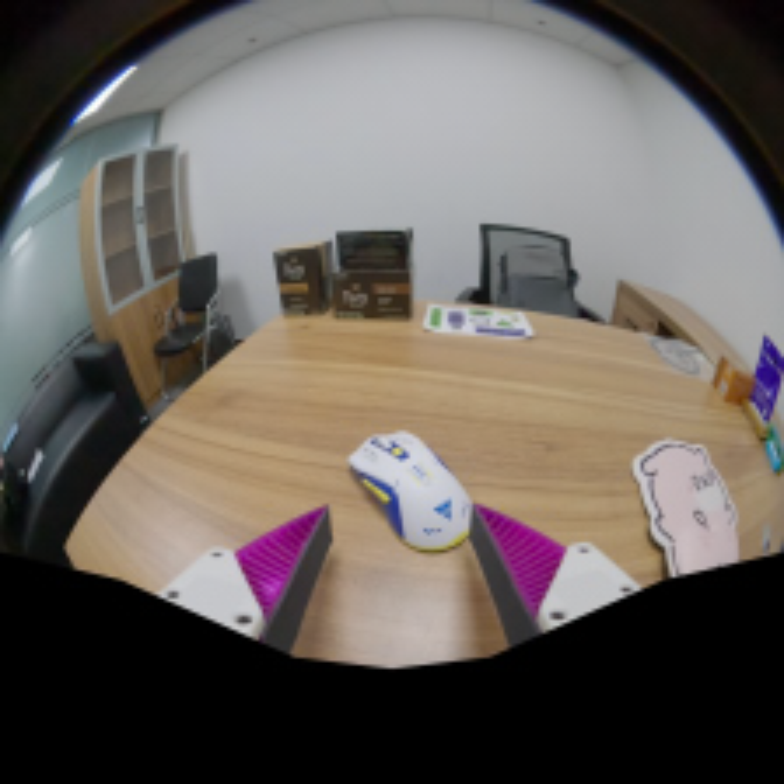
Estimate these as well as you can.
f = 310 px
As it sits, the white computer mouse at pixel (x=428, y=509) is 3.6 centimetres tall.
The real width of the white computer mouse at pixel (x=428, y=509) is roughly 5.3 centimetres.
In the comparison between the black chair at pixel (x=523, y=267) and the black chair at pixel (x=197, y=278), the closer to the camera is the black chair at pixel (x=523, y=267).
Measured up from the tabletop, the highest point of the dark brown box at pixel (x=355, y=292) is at 8.6 centimetres.
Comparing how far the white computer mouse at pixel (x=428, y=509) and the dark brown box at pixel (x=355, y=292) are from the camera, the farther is the dark brown box.
